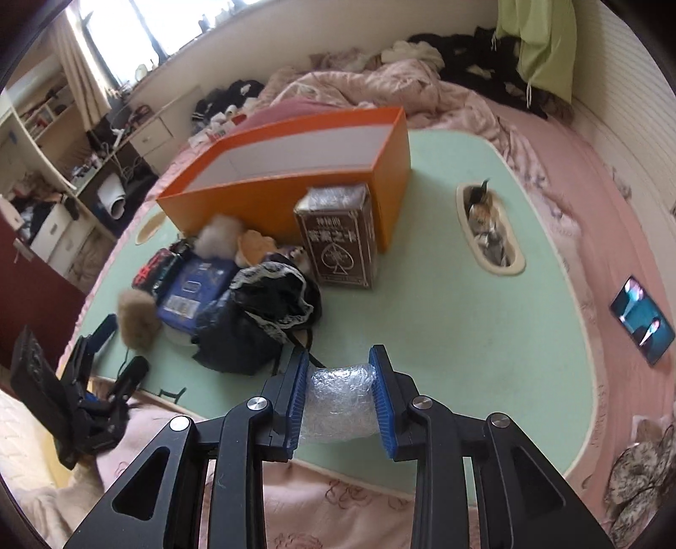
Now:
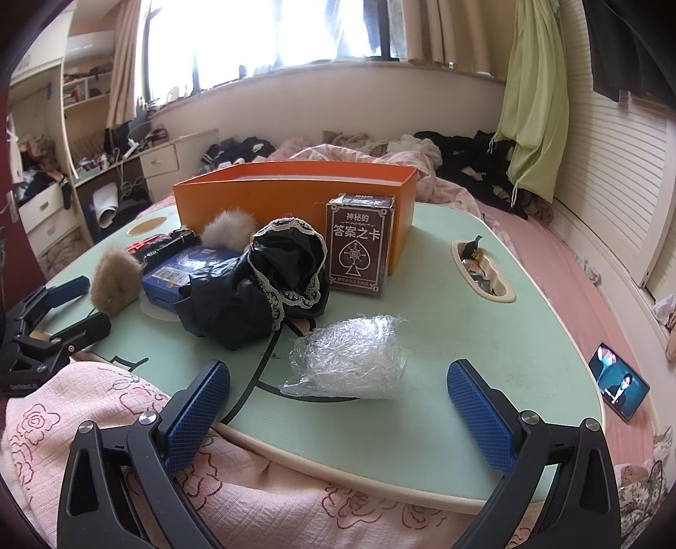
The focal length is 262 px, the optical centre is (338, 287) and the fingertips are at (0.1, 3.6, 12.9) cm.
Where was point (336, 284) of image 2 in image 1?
[327, 281]
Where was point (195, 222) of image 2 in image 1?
[189, 227]
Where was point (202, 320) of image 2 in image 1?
[217, 362]
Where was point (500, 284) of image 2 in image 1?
[509, 246]
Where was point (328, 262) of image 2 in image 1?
[313, 265]
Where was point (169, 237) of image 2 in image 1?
[169, 253]
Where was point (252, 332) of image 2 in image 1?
[262, 358]
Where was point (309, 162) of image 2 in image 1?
[287, 123]
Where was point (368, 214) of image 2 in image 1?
[338, 217]
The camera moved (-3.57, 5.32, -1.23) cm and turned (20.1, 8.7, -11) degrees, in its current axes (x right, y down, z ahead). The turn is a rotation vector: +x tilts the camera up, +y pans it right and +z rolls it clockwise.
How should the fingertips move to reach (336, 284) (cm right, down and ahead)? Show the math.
Match in image 1: (327, 281)
Lens distortion: small
Without the rotation = (327, 281) rotated by (-20.1, -8.7, 11) degrees = (277, 370)
Parallax in y = 370 - 284 = 86 px
Pixels from centre = 370 - 287 = 83 px
Depth = (focal length * move down - pixels from centre * move ahead) / parallax = (262 * 5.32 - 83 * (-1.23)) / 86 = (1393.84 - (-102.09)) / 86 = 1495.93 / 86 = 17.4 cm
Right of the camera = (x - centre x) * depth / focal length = (336 - 338) * 17.4 / 262 = -0.1 cm
Down from the camera = (y - centre y) * depth / focal length = (284 - 287) * 17.4 / 262 = -0.2 cm
Offset = (right, down, depth) - fingertips = (-0.1, -0.2, 17.4) - (0.1, 3.6, 12.9) = (-0.2, -3.8, 4.5) cm
Between the fingers? no
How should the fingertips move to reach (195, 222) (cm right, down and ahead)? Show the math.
Match in image 1: (189, 227)
Lens distortion: large, but it mostly cancels out here
Without the rotation = (189, 227) rotated by (-20.1, -8.7, 11) degrees = (145, 285)
Parallax in y = 285 - 222 = 63 px
Pixels from centre = 285 - 287 = -2 px
Depth = (focal length * move down - pixels from centre * move ahead) / parallax = (262 * 5.32 - (-2) * (-1.23)) / 63 = (1393.84 - 2.46) / 63 = 1391.38 / 63 = 22.1 cm
Right of the camera ~ -13.8 cm
Down from the camera ~ -6.3 cm
Offset = (right, down, depth) - fingertips = (-13.8, -6.3, 22.1) - (0.1, 3.6, 12.9) = (-13.9, -9.9, 9.2) cm
Between the fingers? no
